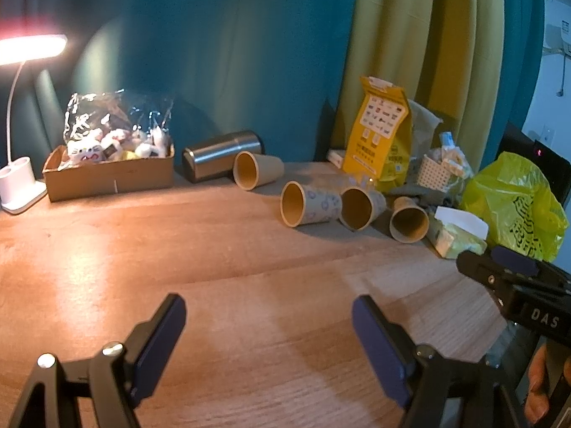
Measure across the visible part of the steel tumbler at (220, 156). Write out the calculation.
True size ≈ 17.3 cm
Opposite edges: (182, 169), (262, 142)
Size in the image = √((262 − 182)² + (169 − 142)²) = 84 px
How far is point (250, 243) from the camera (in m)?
0.367
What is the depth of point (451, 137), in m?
0.489
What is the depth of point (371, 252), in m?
0.392
